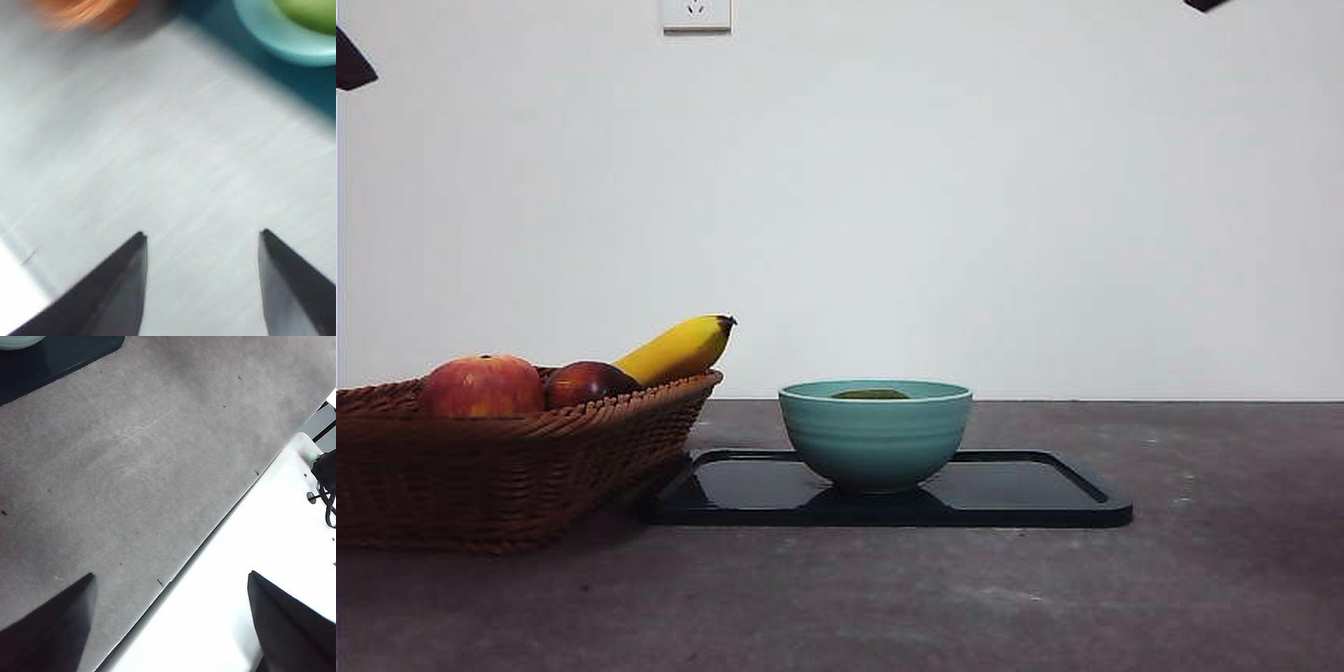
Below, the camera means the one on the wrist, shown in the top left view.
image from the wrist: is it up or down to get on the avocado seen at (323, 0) Up in the wrist-cam view.
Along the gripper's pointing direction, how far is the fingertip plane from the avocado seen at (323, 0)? 24.1 centimetres from the fingertips.
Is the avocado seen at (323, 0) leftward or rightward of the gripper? Should be right.
